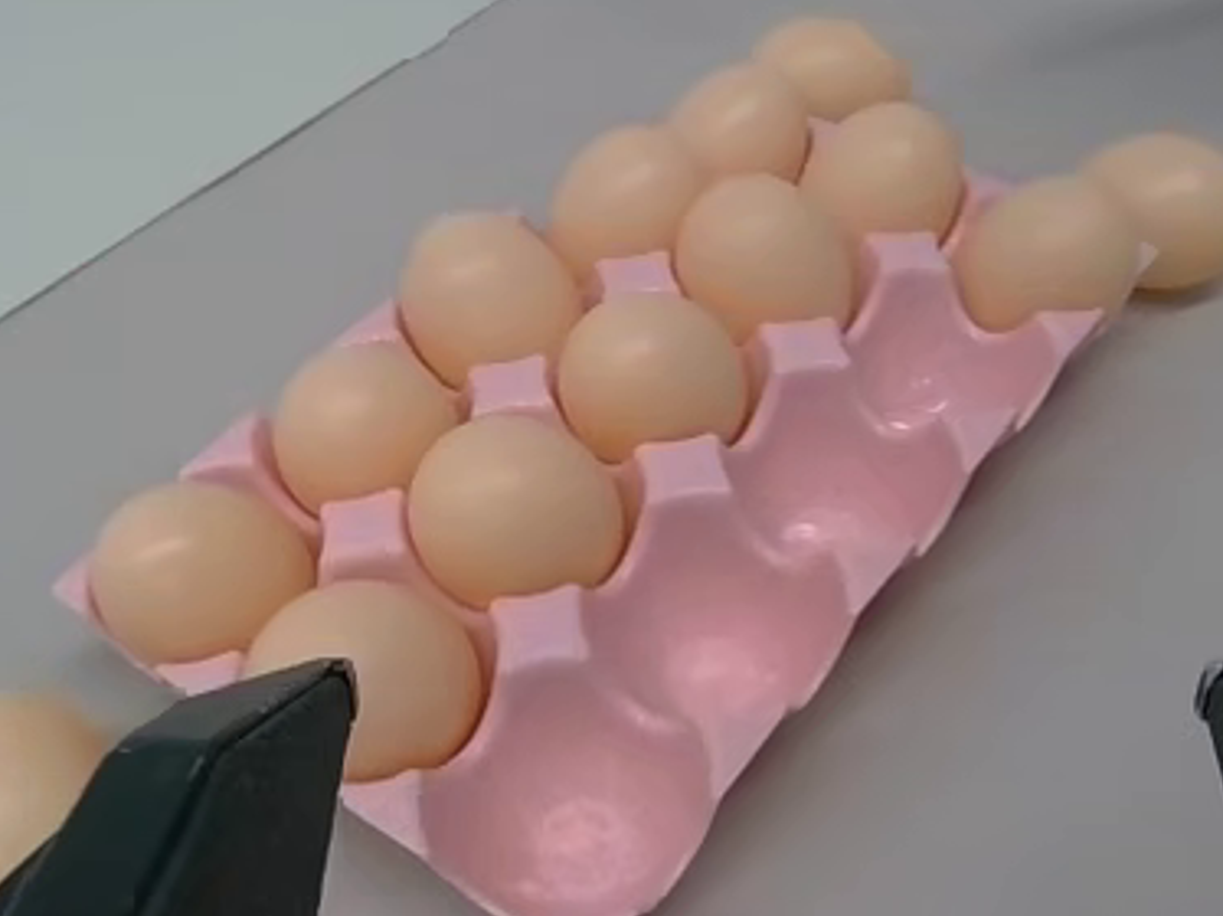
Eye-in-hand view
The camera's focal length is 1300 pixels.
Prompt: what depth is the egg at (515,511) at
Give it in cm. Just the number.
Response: 23.7

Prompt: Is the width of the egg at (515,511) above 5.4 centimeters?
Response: no

